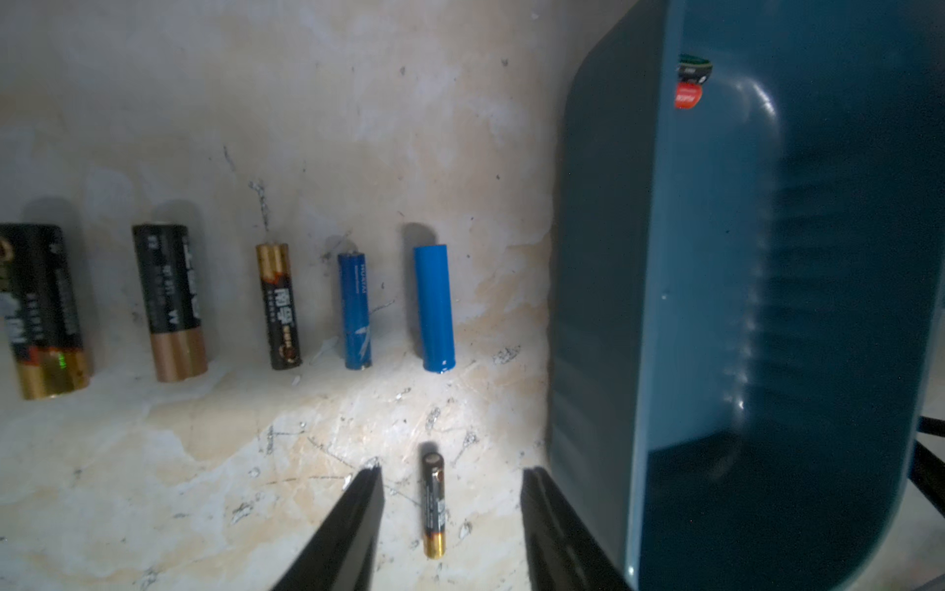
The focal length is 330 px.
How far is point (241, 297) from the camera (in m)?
0.122
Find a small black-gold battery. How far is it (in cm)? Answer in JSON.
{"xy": [434, 495], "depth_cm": 14.5}
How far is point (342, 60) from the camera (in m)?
0.123
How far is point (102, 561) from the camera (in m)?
0.119
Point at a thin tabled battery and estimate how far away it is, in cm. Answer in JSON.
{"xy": [162, 241], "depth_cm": 10.3}
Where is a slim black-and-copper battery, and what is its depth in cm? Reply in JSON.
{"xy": [270, 253], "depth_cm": 11.5}
